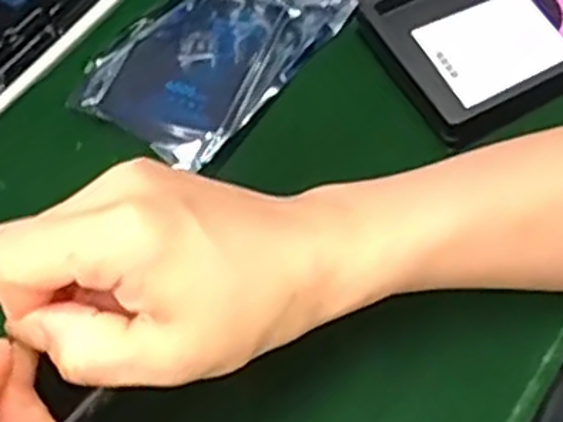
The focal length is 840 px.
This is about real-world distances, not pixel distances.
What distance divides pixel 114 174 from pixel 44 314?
48mm

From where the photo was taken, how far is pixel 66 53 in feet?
1.524

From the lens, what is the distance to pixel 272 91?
0.429 m

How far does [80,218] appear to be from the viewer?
26.2cm

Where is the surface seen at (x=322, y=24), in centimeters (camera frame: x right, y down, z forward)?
(2.3, -10.0, 44.7)

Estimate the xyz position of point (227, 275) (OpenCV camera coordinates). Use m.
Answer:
(-0.016, 0.020, 0.266)

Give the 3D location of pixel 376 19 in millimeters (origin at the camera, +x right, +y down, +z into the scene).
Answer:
(50, -99, 424)

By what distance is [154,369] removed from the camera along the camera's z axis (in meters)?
0.268

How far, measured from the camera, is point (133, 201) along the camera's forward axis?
0.264 m

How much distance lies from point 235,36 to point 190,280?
8.39 inches

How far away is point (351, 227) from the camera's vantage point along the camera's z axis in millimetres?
289

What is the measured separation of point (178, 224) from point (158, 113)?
6.92 inches

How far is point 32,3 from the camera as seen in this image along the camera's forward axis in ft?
1.573

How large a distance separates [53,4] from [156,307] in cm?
27.4

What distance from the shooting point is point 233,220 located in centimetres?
27.8

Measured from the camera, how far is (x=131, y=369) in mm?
266
